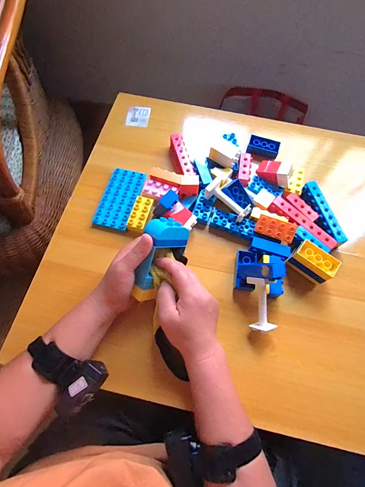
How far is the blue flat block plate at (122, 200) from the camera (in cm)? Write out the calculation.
Edges: (130, 170), (107, 229)
True size ≈ 11.7 cm
Size in the image = √((130 - 107)² + (229 - 170)²) = 63 px
Focal length ≈ 270 px
Distance = focal length · true size / size in the image = 270 · 11.7 / 63 = 50.1 cm
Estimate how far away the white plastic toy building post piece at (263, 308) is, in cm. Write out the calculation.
Edges: (260, 278), (263, 332)
True size ≈ 8.1 cm
Size in the image = √((263 - 260)² + (332 - 278)²) = 54 px
Distance = focal length · true size / size in the image = 270 · 8.1 / 54 = 40.5 cm
